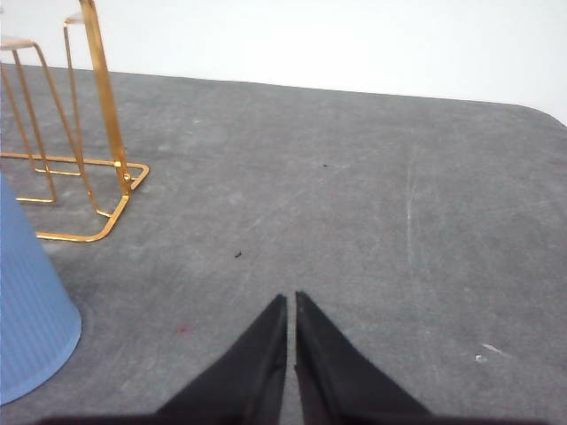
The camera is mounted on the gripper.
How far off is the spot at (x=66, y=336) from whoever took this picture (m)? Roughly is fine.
about 0.23 m
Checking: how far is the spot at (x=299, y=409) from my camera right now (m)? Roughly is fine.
about 0.21 m
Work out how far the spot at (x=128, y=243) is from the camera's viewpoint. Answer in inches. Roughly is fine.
about 12 in
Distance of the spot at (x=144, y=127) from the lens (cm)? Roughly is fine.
about 50 cm
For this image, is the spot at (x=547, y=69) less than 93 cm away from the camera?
yes
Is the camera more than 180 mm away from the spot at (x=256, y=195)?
yes
